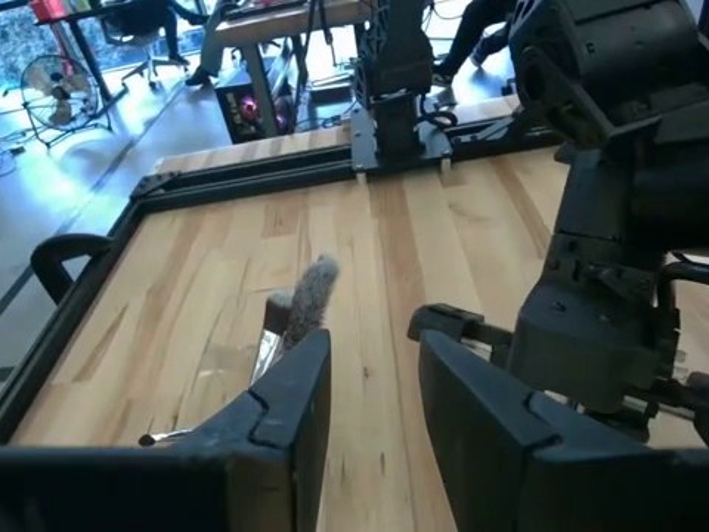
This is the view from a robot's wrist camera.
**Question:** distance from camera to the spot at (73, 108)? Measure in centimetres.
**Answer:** 362.1 centimetres.

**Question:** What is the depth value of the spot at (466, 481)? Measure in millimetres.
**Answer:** 79 millimetres.

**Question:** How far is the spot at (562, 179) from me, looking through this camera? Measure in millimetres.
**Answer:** 542 millimetres.

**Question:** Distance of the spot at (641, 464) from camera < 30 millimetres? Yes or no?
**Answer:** No.

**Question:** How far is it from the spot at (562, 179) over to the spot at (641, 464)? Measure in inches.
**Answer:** 21.7 inches.

